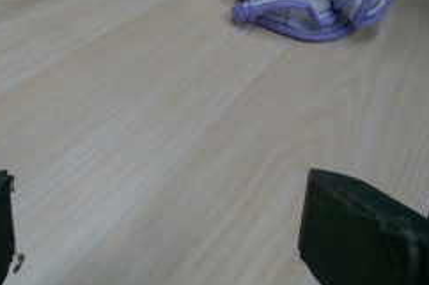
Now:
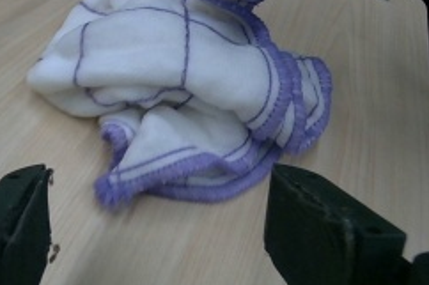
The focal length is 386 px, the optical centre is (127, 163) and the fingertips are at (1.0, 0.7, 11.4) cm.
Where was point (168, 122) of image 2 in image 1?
out of view
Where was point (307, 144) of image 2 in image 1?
[368, 23]
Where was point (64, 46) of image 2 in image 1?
out of view
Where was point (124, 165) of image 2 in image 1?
out of view
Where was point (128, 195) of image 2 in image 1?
[253, 15]
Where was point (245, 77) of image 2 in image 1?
out of view
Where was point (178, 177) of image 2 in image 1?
[285, 10]
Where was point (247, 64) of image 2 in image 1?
out of view
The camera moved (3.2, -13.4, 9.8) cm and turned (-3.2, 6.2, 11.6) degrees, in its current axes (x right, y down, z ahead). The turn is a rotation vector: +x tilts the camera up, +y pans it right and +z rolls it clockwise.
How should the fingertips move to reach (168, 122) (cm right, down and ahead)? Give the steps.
Match in image 1: out of view, so can't triangulate
Depth ~ 15.7 cm
Right of the camera = (x - centre x) * depth / focal length = (168 - 127) * 15.7 / 386 = 1.7 cm
Down from the camera = (y - centre y) * depth / focal length = (122 - 163) * 15.7 / 386 = -1.7 cm
Offset = (right, down, depth) - fingertips = (1.7, -1.7, 15.7) - (1.0, 0.7, 11.4) = (0.7, -2.4, 4.3) cm
Would closing now pinch that exact spot? no
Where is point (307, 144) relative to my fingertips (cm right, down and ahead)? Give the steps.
Match in image 1: (368, 23)
Lens distortion: small
With the camera's turn undone = (368, 23) rotated by (3.2, -6.2, -11.6) degrees = (285, -34)
Shift in y = -34 - 144 = -178 px
Pixels from centre = -34 - 163 = -197 px
Depth = (focal length * move down - pixels from centre * move ahead) / shift = (386 * (-13.4) - (-197) * 9.8) / (-178) = (-5172.4 - (-1930.6)) / (-178) = -3241.8 / (-178) = 18.2 cm
Right of the camera = (x - centre x) * depth / focal length = (307 - 127) * 18.2 / 386 = 8.5 cm
Down from the camera = (y - centre y) * depth / focal length = (144 - 163) * 18.2 / 386 = -0.9 cm
Offset = (right, down, depth) - fingertips = (8.5, -0.9, 18.2) - (1.0, 0.7, 11.4) = (7.5, -1.6, 6.8) cm
Would closing now pinch that exact spot? no
